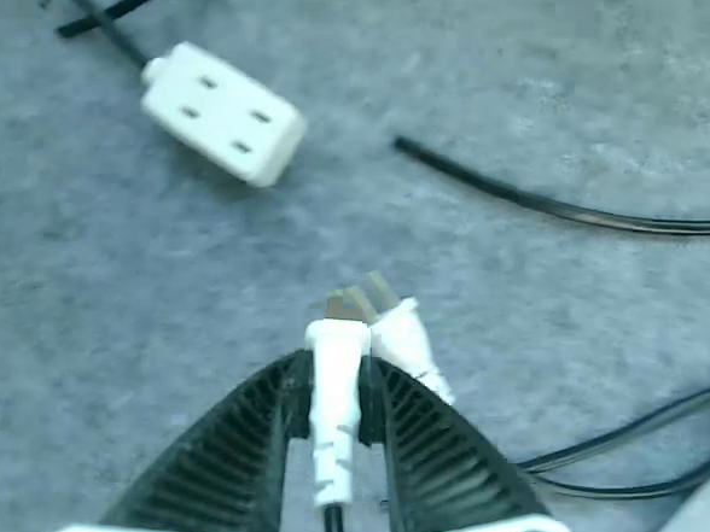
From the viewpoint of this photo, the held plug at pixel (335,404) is 11.9 centimetres away.
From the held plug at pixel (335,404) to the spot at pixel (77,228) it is 13.8 centimetres.
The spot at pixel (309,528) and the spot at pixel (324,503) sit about 10.0 centimetres from each other.
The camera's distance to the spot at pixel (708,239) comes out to 18.3 centimetres.
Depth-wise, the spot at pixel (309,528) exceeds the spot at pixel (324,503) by 8.7 centimetres.
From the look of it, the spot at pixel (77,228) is 20.6 centimetres from the camera.
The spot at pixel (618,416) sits 18.4 centimetres from the camera.
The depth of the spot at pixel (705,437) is 18.1 centimetres.
